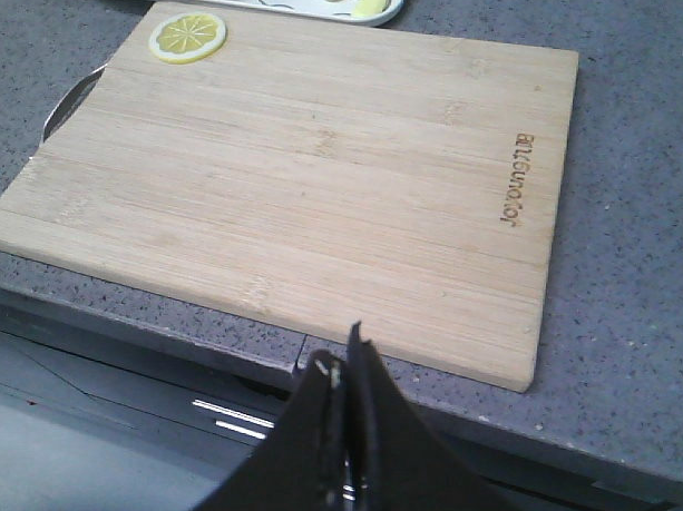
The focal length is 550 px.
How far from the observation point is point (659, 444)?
0.25m

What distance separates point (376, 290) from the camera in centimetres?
28.9

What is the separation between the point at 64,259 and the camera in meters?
0.32

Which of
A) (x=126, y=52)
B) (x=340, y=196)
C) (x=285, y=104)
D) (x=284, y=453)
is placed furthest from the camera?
(x=126, y=52)

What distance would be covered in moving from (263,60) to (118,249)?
0.17 meters

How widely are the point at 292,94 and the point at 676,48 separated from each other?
274 millimetres

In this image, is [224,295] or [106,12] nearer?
[224,295]

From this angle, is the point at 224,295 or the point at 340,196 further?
the point at 340,196

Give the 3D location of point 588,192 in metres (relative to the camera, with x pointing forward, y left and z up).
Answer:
(0.331, -0.147, 0.038)

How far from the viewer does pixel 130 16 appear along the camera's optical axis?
0.46 metres

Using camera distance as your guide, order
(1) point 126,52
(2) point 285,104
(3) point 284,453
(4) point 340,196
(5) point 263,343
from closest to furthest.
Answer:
(3) point 284,453
(5) point 263,343
(4) point 340,196
(2) point 285,104
(1) point 126,52

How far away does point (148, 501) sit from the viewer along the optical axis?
3.499 feet

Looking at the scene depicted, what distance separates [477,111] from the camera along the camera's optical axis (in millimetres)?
350

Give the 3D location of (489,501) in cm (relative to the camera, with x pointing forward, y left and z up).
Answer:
(6.4, -1.7, -2.8)

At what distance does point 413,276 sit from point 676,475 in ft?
0.48

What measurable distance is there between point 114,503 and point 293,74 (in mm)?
1001

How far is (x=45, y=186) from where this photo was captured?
1.135 feet

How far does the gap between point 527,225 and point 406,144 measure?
0.294ft

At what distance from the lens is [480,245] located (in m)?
0.30

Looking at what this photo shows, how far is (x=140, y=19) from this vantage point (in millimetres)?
455

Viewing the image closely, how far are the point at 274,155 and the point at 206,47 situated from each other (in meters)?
0.12

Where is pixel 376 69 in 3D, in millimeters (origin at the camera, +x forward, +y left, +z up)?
(378, -24, 129)

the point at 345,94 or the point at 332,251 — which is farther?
the point at 345,94
